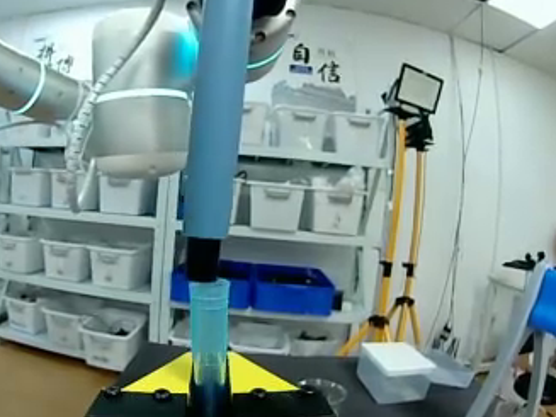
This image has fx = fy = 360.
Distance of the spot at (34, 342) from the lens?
Maybe 1721 millimetres.
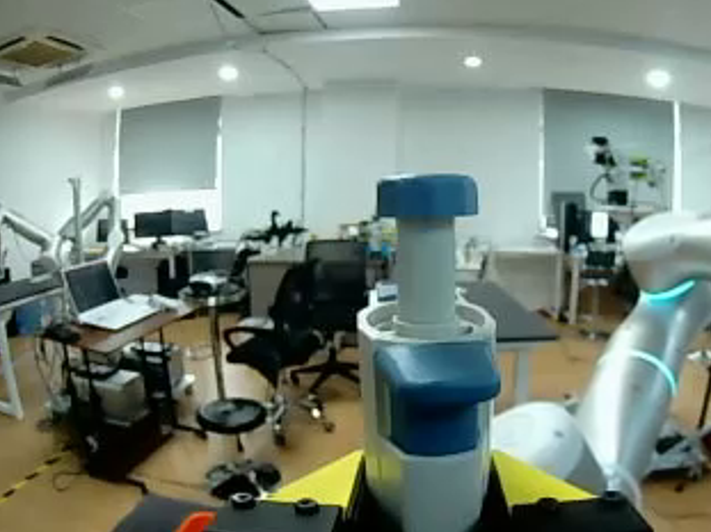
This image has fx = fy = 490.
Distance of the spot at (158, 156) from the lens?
Maybe 5538 millimetres.
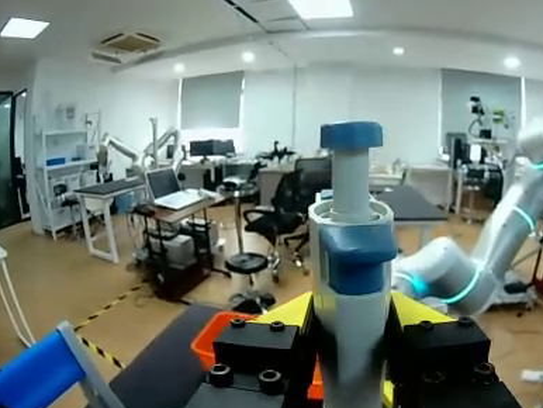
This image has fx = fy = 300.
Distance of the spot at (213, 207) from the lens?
Maybe 5025 millimetres.
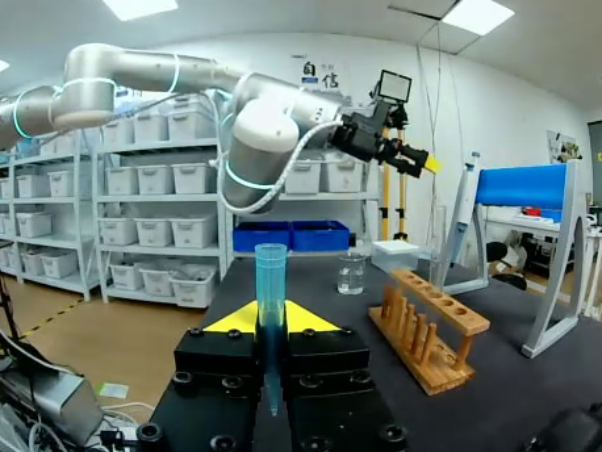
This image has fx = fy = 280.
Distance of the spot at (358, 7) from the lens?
Maybe 1884 millimetres.
